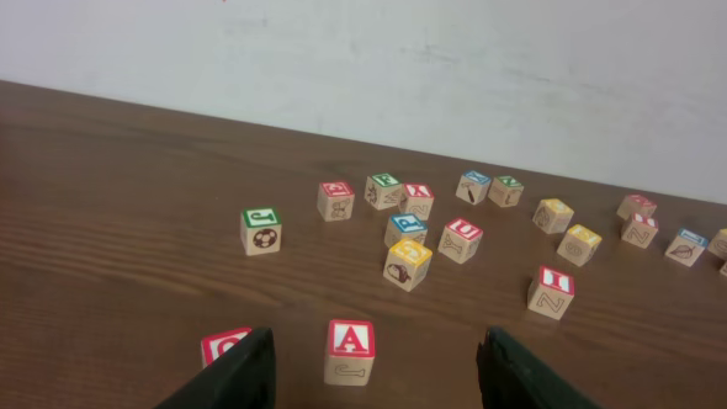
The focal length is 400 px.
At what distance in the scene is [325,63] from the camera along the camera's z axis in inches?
22.31

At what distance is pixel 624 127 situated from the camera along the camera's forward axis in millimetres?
595

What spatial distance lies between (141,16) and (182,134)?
0.563 ft

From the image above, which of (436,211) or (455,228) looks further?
(436,211)

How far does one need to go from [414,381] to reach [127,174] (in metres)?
0.368

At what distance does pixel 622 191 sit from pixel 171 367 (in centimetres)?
66.9

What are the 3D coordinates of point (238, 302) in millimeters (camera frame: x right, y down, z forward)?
(-97, 76, 313)

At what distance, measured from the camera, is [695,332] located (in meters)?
0.366

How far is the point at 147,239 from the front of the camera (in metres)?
0.356

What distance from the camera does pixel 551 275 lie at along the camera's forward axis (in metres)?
0.356

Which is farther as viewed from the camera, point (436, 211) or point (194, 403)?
point (436, 211)

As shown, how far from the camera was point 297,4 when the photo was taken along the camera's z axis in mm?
530

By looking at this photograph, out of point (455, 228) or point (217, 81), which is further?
point (217, 81)

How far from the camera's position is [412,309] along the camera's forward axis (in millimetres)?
335

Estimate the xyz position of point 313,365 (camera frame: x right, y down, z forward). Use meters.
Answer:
(-0.034, 0.111, 0.276)

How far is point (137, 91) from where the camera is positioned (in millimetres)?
597

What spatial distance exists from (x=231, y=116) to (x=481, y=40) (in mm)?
379

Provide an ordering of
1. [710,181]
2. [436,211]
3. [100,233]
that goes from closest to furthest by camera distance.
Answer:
[100,233] < [436,211] < [710,181]

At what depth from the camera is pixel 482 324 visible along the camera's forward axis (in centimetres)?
33.3

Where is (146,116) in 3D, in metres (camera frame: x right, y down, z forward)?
(-0.307, -0.125, 0.573)

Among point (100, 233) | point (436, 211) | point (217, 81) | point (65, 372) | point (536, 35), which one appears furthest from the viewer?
point (217, 81)

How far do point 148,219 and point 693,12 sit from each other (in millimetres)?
708
